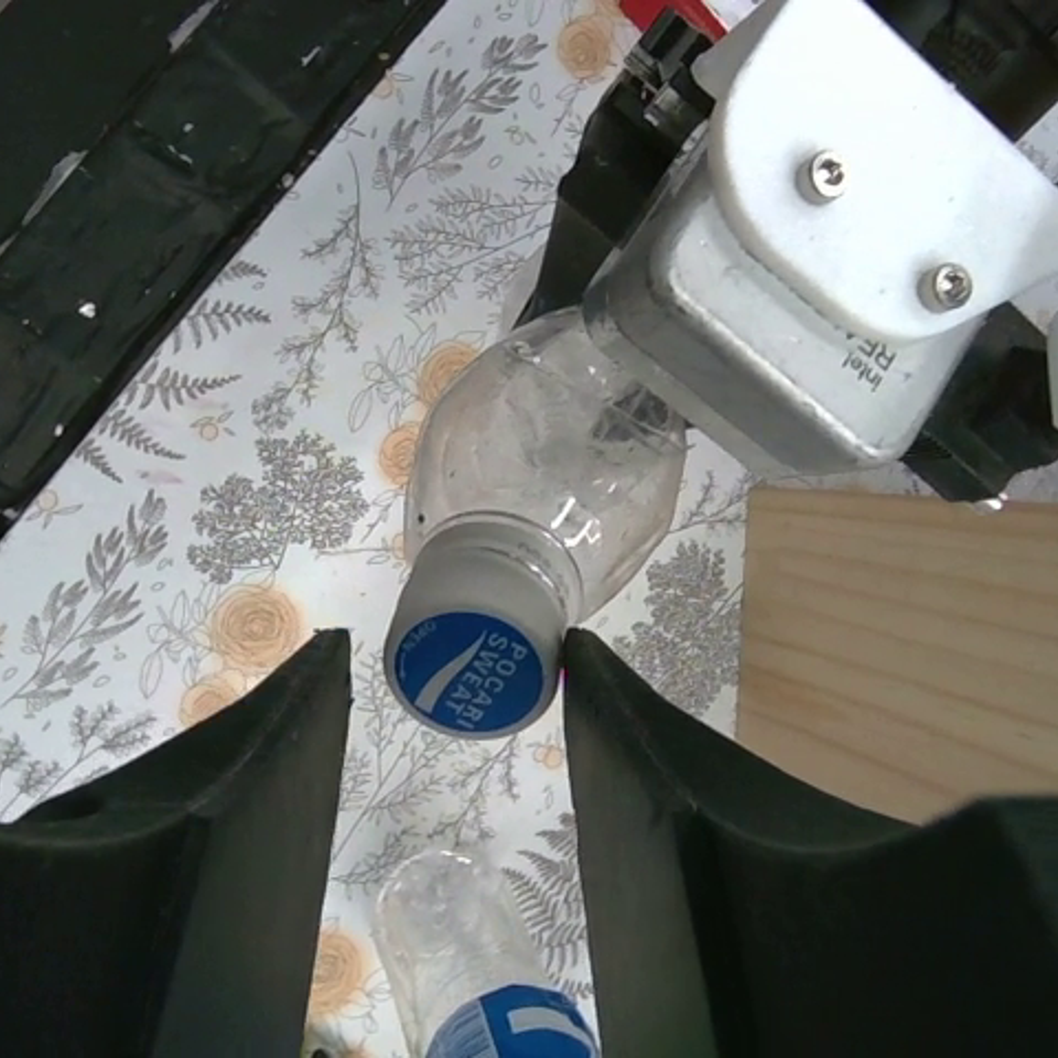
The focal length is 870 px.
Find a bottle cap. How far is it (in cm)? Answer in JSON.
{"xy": [474, 638], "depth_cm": 13.8}
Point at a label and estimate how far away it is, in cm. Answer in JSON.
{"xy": [519, 1019], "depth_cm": 29.9}
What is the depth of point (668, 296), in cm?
10.0
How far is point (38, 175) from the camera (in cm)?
35.3
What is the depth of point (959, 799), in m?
0.33
